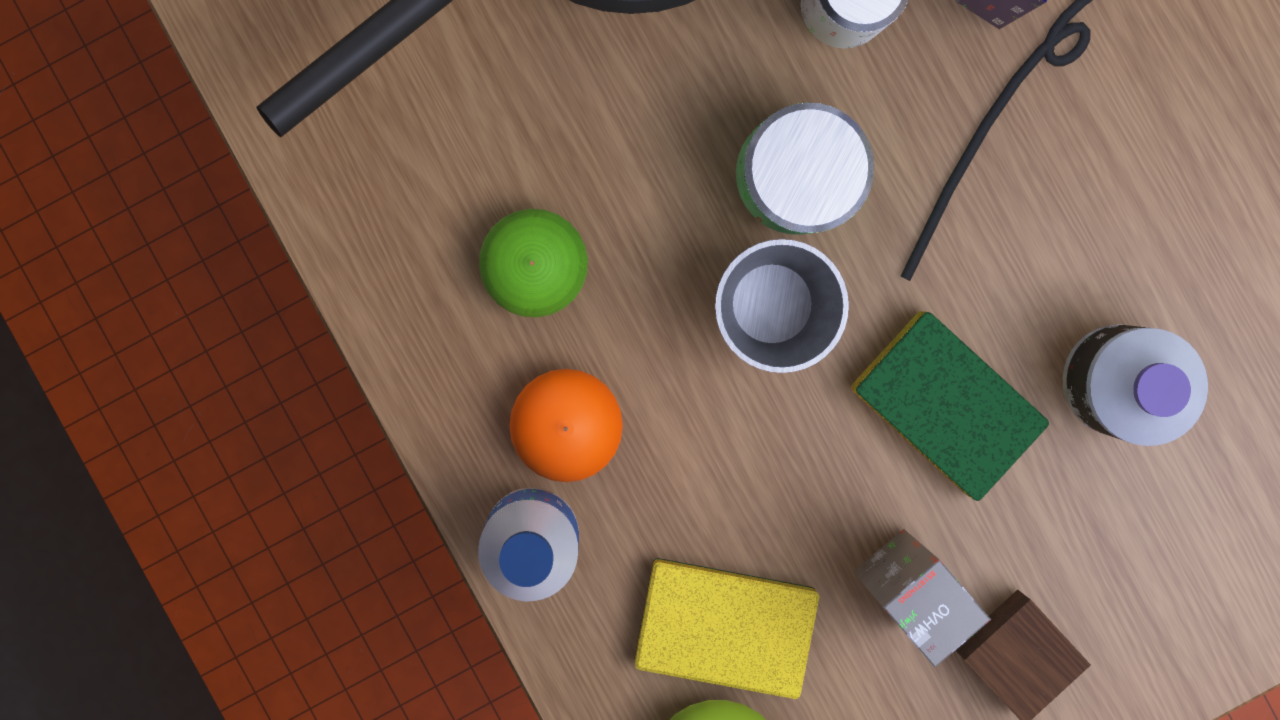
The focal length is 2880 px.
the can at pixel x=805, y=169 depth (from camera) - 1.64 m.
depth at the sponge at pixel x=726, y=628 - 1.73 m.
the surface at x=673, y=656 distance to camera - 1.73 m.
